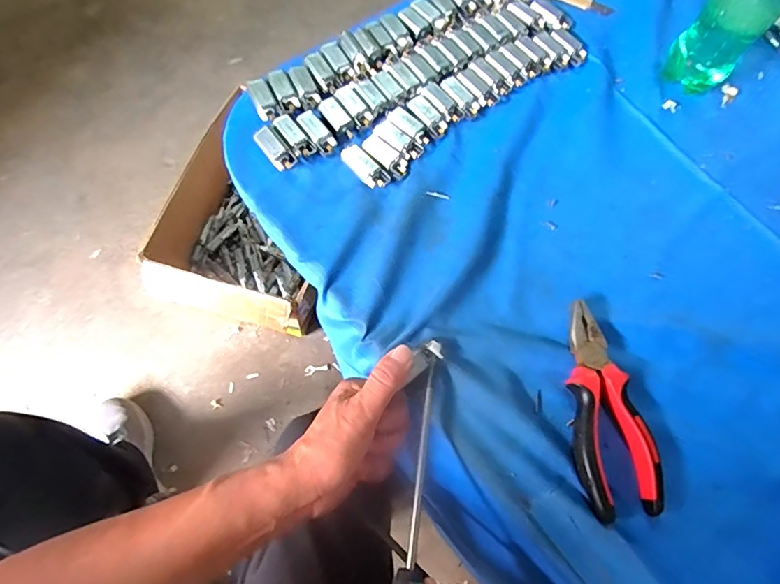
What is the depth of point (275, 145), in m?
0.422
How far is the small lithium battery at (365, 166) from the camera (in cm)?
43.1
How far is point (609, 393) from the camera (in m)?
0.358
